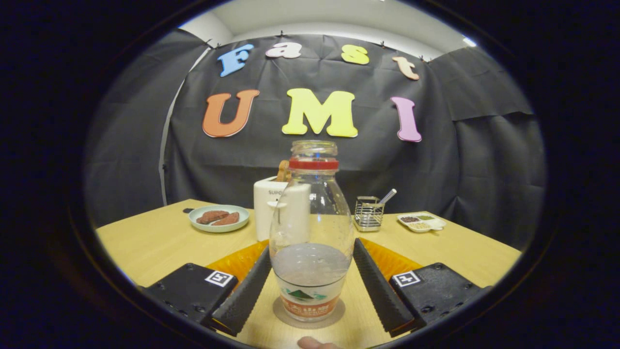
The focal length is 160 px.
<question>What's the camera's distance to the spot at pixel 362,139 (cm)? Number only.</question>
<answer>65.3</answer>
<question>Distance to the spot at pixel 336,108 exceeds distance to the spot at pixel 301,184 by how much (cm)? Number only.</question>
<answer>54.9</answer>
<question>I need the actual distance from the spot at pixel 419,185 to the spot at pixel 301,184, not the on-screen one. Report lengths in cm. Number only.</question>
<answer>79.2</answer>
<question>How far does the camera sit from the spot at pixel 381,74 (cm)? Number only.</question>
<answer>65.9</answer>
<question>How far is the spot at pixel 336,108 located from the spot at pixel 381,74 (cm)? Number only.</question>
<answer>44.0</answer>
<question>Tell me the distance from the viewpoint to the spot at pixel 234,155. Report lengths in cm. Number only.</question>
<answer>63.8</answer>
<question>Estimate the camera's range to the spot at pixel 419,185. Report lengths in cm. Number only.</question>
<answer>68.3</answer>
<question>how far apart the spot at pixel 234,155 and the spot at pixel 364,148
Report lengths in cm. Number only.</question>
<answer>57.8</answer>
